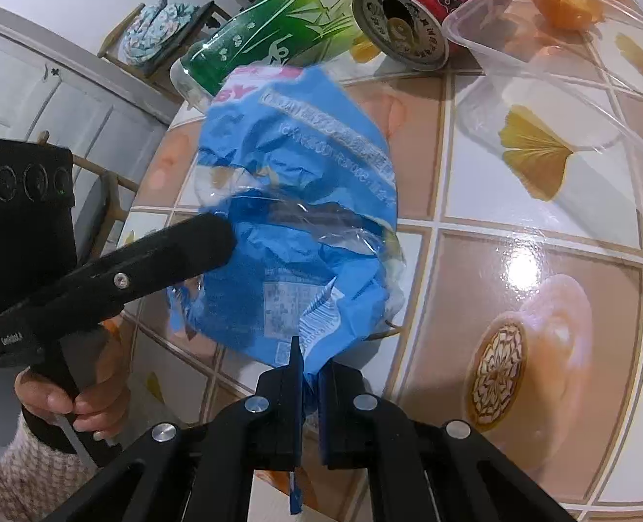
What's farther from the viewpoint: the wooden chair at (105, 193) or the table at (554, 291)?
wooden chair
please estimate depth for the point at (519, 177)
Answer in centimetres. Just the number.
10.2
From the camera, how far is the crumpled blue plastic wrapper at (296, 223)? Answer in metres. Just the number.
0.115
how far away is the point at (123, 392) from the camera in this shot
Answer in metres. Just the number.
0.149
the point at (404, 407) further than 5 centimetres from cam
Yes
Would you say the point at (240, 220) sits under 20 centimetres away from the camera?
Yes
